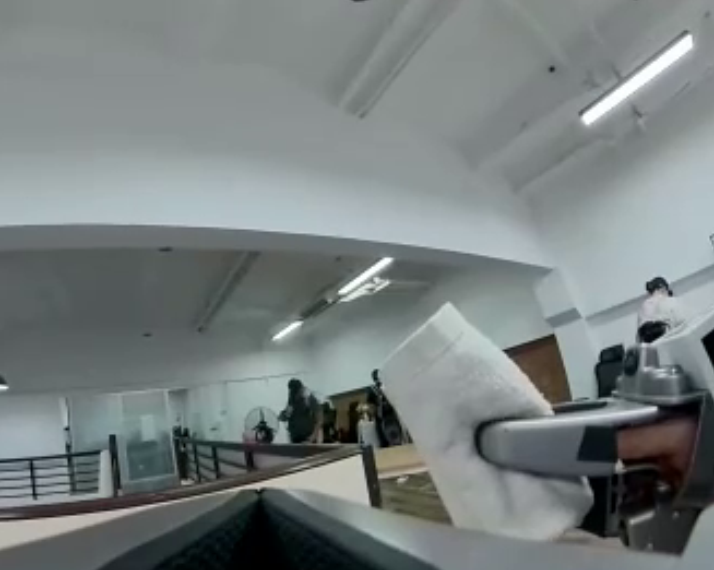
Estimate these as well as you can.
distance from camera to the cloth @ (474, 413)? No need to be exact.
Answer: 19 cm.
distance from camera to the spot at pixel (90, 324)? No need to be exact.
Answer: 429 cm.
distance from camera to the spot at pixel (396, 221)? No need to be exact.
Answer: 238 cm.
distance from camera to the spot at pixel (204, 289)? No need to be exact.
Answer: 463 cm.
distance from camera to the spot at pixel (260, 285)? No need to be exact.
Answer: 504 cm.
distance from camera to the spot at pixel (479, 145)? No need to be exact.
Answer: 377 cm.
